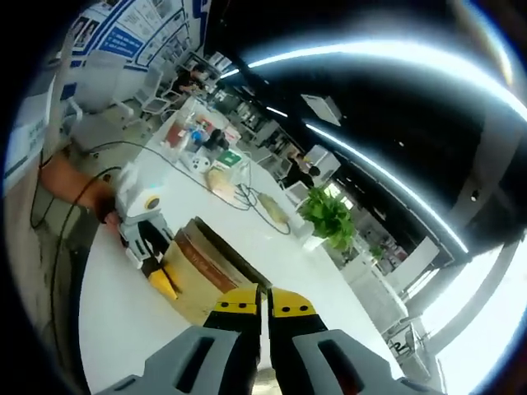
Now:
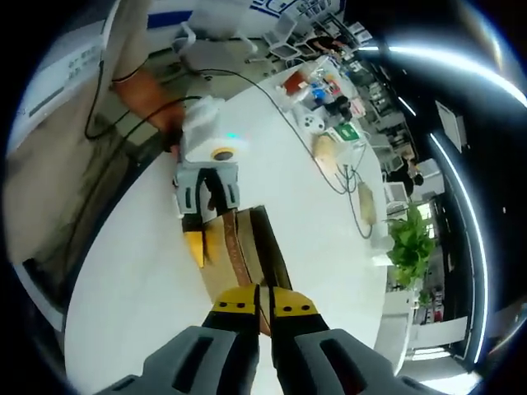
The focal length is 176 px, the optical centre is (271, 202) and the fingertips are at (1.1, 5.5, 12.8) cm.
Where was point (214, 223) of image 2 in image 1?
[168, 255]
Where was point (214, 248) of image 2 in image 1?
[178, 278]
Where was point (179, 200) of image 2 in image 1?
[134, 251]
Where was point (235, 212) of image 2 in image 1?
[182, 229]
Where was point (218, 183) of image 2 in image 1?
[155, 230]
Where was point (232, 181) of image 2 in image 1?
[164, 225]
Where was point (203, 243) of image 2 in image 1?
[167, 277]
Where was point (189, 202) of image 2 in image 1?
[142, 250]
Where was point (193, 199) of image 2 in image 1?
[143, 247]
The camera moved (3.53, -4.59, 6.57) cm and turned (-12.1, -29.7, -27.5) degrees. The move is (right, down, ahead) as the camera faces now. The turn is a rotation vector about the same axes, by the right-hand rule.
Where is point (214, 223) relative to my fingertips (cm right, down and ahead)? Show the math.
Same point in image 1: (168, 255)
Lens distortion: too large to triangulate
Estimated depth ≈ 17.9 cm
Right of the camera ≈ -6.0 cm
Down from the camera ≈ 2.2 cm
Offset = (right, down, depth) - fingertips = (-6.0, 2.2, 17.9) - (1.1, 5.5, 12.8) = (-7.1, -3.3, 5.1) cm
Between the fingers? no
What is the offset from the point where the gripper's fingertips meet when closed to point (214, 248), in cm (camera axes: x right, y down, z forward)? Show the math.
Same point in image 1: (178, 278)
Lens distortion: too large to triangulate
Estimated depth ≈ 18.4 cm
Right of the camera ≈ -6.3 cm
Down from the camera ≈ 5.1 cm
Offset = (right, down, depth) - fingertips = (-6.3, 5.1, 18.4) - (1.1, 5.5, 12.8) = (-7.4, -0.4, 5.6) cm
Between the fingers? no
